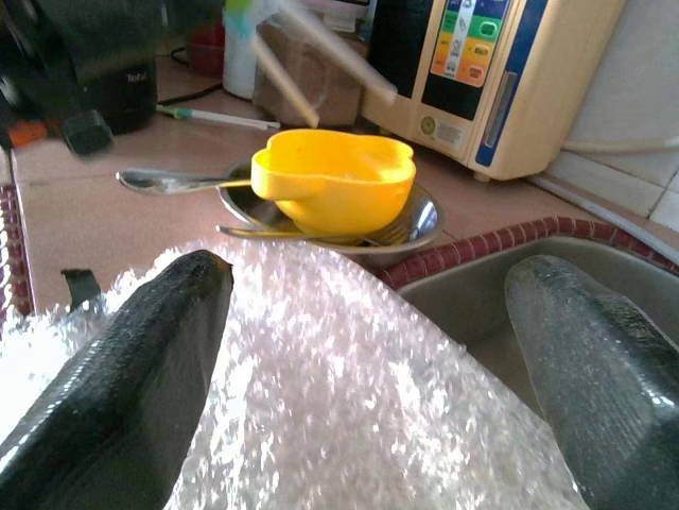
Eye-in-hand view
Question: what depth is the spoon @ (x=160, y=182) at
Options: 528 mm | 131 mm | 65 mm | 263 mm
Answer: 263 mm

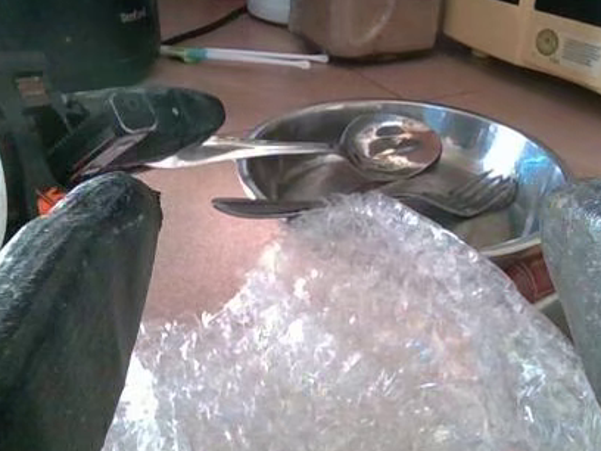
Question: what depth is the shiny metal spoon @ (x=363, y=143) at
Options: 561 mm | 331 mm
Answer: 331 mm

